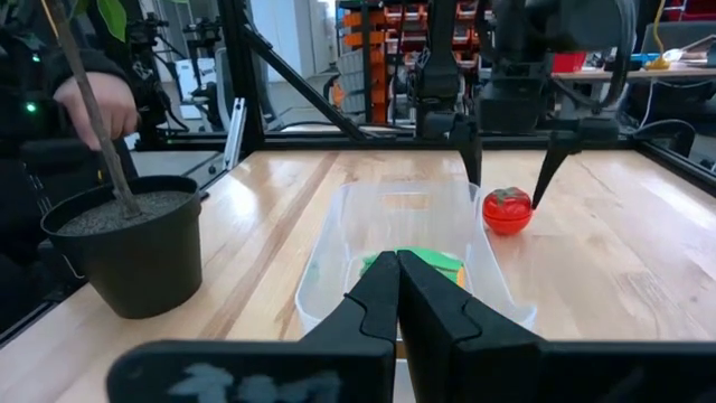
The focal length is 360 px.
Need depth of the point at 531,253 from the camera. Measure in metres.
around 0.371 metres

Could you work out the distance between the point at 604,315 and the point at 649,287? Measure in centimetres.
around 6.4 centimetres

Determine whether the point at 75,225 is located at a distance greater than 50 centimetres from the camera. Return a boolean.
false

